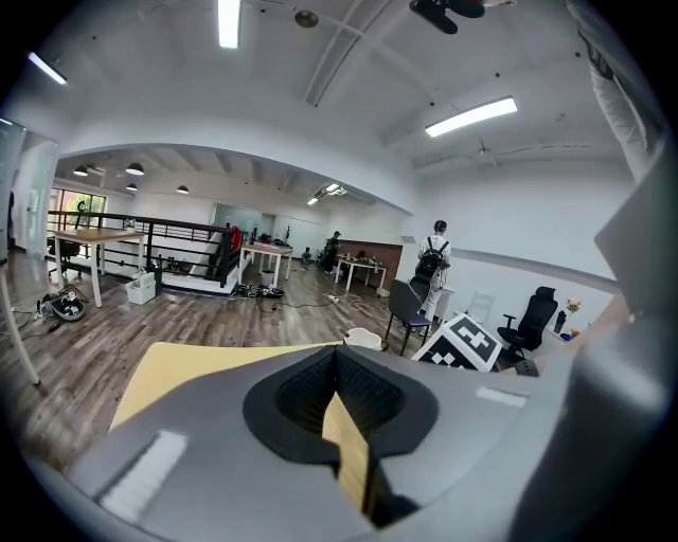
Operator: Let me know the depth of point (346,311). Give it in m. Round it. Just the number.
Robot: 2.66
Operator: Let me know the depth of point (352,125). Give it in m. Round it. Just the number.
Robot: 2.40
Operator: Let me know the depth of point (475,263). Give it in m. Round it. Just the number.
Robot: 2.36
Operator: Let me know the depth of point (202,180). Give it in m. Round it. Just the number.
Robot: 4.03
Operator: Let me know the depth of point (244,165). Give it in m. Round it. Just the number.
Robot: 4.26
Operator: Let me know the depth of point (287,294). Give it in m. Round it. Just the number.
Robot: 2.81
